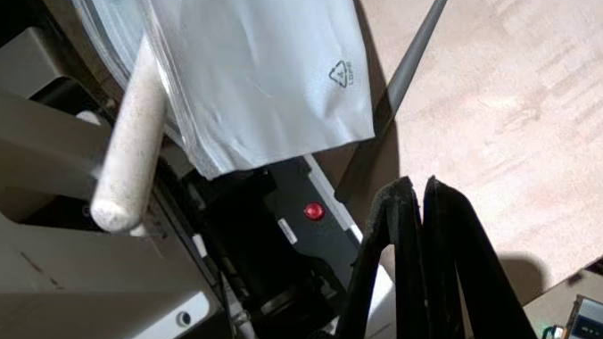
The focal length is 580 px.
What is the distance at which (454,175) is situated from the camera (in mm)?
317

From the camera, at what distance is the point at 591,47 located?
304 mm

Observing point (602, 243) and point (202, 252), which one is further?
point (202, 252)

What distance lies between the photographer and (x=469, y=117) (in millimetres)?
318

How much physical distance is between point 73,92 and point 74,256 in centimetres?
22.2

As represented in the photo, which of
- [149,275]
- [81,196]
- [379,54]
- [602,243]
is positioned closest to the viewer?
[602,243]

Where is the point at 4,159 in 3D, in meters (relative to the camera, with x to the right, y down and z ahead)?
(-0.174, -0.005, 0.365)

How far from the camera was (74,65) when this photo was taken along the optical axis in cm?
53.4

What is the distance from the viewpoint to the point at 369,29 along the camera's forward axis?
34.1 centimetres

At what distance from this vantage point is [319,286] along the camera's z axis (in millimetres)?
904

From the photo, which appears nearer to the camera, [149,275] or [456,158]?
[456,158]

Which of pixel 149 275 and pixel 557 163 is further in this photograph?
pixel 149 275

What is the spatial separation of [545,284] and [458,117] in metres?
0.104

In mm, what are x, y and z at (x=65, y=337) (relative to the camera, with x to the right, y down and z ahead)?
(-141, 102, 359)

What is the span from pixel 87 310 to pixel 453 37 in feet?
0.851

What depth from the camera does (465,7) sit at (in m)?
0.326

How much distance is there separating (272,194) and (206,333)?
46.3 centimetres

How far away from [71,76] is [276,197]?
0.429 metres

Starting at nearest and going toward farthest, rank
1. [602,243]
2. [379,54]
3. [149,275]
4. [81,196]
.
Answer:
1. [602,243]
2. [379,54]
3. [149,275]
4. [81,196]

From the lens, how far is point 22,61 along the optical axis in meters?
0.514

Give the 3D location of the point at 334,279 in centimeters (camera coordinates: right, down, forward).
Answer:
(4.9, 16.5, 86.2)

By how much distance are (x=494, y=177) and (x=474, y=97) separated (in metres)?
0.047

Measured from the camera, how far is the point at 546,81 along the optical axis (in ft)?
1.013
